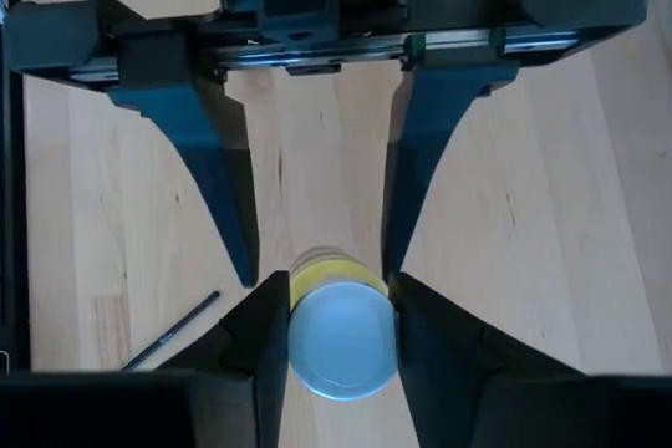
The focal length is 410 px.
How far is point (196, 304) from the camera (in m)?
0.32
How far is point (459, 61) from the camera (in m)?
0.11
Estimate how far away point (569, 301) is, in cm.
27.6
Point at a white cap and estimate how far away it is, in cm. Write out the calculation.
Location: (341, 330)
Edges: (342, 283), (342, 400)
Size in pixels = 400 - 283 = 117 px
Real size ≈ 2.7 cm
Depth = focal length × real size / size in pixels = 410 × 2.7 / 117 = 9.5 cm
